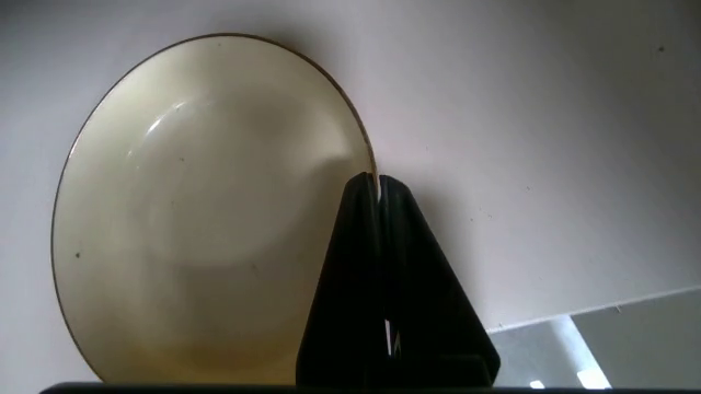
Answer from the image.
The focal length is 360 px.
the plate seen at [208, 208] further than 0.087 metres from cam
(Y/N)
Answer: Y.
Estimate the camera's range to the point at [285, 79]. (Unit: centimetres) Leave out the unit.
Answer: 16.0
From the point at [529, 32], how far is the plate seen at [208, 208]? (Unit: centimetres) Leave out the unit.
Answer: 17.6
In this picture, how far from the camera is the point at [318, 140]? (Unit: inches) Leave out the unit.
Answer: 6.3
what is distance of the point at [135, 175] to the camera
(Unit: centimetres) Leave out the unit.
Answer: 17.9
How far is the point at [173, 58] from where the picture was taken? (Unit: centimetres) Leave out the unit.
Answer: 16.2
